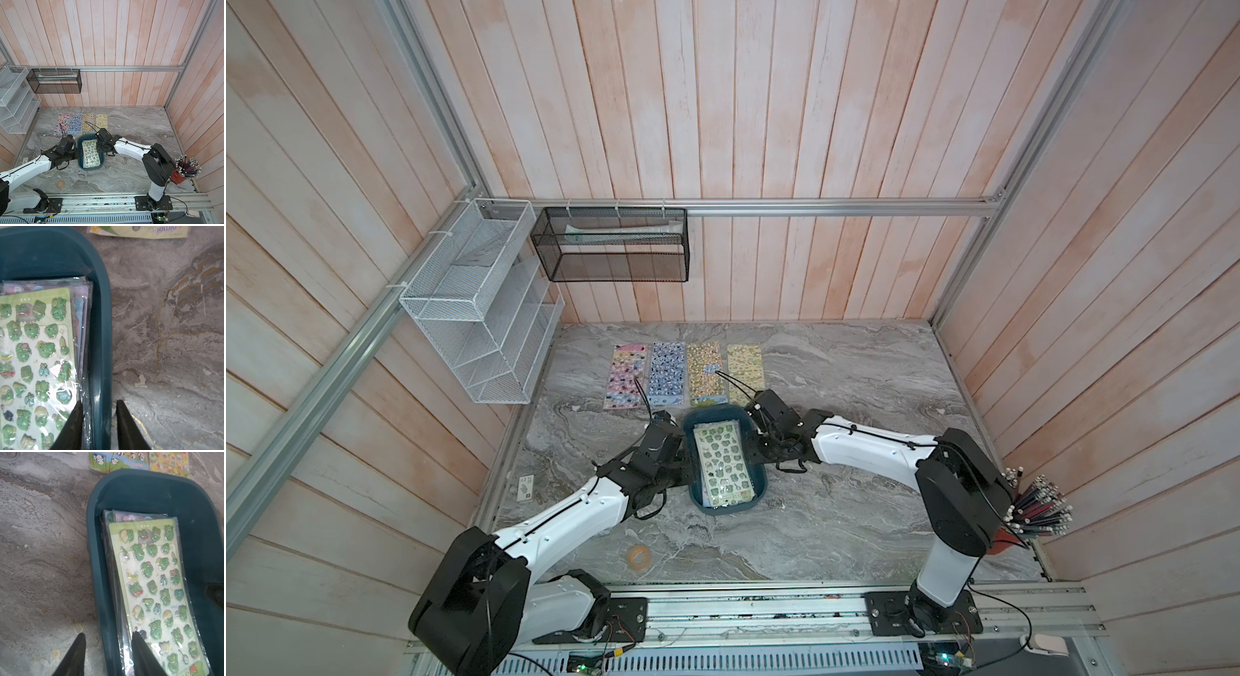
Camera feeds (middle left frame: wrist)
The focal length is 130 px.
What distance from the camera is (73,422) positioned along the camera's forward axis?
0.070m

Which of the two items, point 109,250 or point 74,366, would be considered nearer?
point 74,366

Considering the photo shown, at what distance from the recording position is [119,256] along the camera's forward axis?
135 mm

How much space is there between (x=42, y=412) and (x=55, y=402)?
0.018 m

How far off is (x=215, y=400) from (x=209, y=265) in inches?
4.68

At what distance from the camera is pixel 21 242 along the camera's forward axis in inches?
3.53

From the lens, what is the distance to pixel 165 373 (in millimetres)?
134

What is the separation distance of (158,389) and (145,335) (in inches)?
2.12

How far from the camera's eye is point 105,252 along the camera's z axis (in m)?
0.137

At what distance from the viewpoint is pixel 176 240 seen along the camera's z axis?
0.415 feet

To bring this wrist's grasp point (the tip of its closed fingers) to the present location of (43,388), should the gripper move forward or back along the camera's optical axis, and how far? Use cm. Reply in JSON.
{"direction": "forward", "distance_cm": 1.8}

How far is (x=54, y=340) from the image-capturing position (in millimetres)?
110

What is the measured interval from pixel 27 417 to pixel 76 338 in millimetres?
88

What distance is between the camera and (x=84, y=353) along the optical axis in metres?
0.109

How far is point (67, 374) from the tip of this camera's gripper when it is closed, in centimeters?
4.0

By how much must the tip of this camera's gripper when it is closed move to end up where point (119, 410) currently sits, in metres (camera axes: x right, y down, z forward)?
(0.012, -0.006, -0.012)

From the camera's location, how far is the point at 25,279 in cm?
12.7

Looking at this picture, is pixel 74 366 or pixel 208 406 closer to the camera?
pixel 74 366

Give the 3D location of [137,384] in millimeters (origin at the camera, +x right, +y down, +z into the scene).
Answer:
(26, 47, 138)

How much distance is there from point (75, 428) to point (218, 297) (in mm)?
155

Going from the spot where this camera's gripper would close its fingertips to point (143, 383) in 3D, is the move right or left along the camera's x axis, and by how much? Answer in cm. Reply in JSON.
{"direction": "right", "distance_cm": 4.0}

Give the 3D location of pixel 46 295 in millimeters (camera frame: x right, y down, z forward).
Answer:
(-60, -37, 110)

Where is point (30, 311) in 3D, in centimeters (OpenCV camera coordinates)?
(-7.7, -2.4, 11.2)

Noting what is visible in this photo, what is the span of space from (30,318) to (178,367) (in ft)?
0.496
